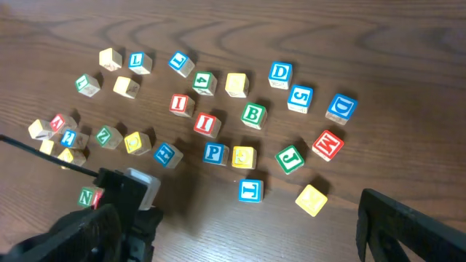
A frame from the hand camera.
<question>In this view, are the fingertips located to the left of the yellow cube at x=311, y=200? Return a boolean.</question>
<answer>true</answer>
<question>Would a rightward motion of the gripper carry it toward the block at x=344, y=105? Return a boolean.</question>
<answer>true</answer>
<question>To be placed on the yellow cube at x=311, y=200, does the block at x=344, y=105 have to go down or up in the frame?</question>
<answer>down</answer>
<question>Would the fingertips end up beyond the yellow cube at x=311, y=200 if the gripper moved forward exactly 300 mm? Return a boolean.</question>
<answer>true</answer>
